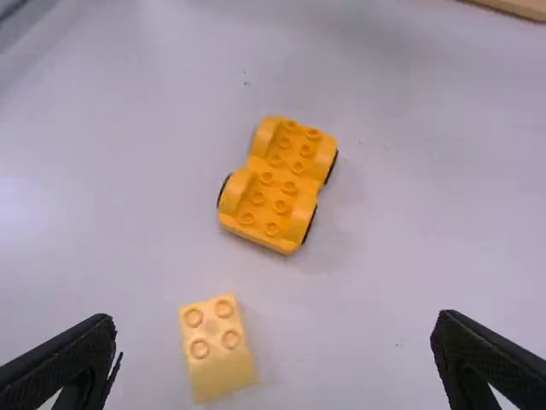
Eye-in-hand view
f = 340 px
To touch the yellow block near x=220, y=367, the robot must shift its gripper 2.8 cm to the left, 7.5 cm down and 4.8 cm forward.
